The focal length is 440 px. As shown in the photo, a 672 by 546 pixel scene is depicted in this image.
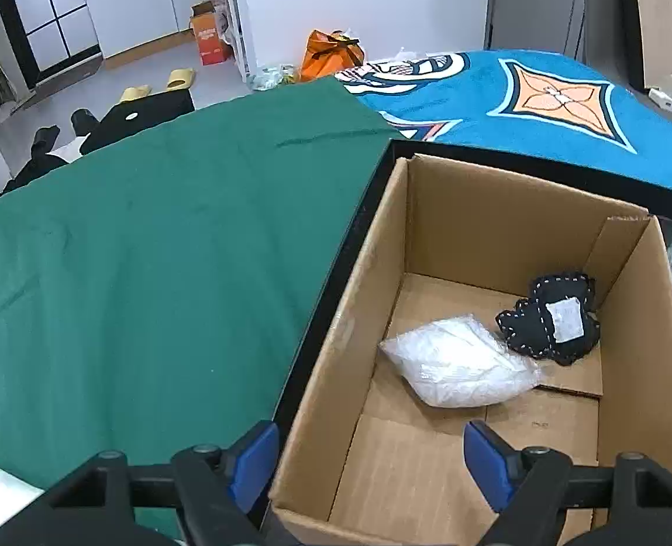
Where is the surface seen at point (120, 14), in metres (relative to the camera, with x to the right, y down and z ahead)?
(-1.217, -1.466, 1.894)

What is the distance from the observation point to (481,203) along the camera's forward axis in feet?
0.751

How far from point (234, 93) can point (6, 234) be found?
1249 millimetres

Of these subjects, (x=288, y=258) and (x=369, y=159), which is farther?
(x=369, y=159)

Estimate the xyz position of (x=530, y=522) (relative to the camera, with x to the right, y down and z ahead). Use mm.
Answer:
(33, 42, 60)

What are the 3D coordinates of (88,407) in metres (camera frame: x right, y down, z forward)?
(-0.176, 0.088, 0.258)

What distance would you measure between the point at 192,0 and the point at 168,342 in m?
2.377

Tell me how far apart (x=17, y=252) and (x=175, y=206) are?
20.8 cm

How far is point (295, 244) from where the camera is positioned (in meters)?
0.337

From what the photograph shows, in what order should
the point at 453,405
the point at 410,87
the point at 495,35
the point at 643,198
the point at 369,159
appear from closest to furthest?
1. the point at 453,405
2. the point at 643,198
3. the point at 369,159
4. the point at 410,87
5. the point at 495,35

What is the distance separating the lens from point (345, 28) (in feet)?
4.273

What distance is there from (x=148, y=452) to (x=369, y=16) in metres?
1.460

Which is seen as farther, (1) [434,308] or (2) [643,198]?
(2) [643,198]

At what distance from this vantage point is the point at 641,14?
19.96 inches

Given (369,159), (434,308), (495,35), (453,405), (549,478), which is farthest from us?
(495,35)

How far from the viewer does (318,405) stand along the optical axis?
14.5cm

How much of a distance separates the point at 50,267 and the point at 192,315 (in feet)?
0.650

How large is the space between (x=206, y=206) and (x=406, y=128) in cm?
21.8

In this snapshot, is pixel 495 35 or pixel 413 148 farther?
pixel 495 35

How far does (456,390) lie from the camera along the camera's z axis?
0.612 feet

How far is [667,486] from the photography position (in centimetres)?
6.3

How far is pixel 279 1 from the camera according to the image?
3.929ft

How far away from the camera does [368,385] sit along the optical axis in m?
0.227
